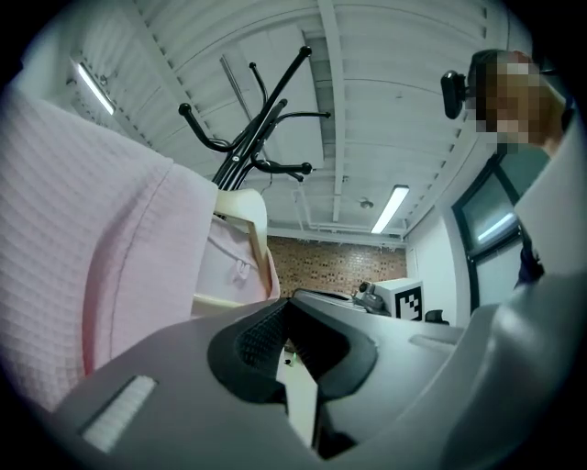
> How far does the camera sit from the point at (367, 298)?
17.4 centimeters
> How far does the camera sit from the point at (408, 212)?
211.2 centimeters
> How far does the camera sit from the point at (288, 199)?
270.7 centimeters
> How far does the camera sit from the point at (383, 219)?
187.9 centimeters
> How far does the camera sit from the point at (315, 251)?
303.0 centimeters
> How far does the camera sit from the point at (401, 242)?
245.5 centimeters
